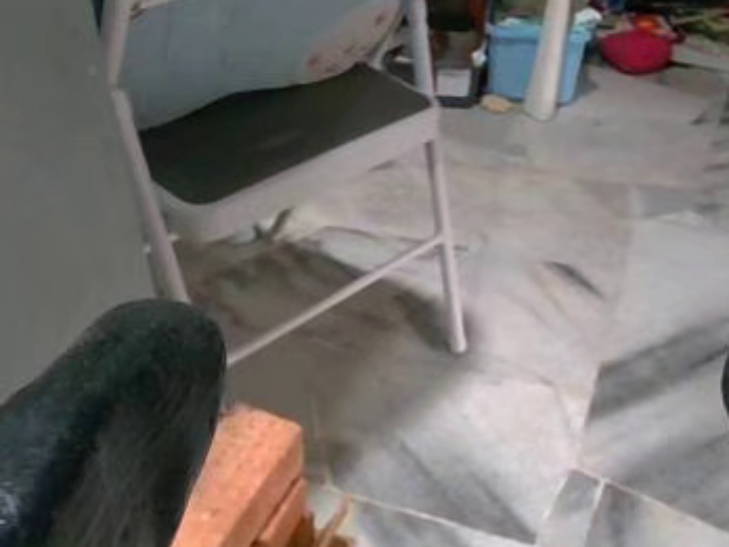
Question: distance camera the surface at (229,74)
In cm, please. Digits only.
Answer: 91.7

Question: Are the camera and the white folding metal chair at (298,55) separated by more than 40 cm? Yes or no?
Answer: Yes.

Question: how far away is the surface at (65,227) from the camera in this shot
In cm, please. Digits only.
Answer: 57.9

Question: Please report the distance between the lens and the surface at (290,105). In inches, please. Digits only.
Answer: 38.5

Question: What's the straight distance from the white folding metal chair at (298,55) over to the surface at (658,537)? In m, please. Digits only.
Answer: 0.700

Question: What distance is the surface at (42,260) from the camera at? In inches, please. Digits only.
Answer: 21.9

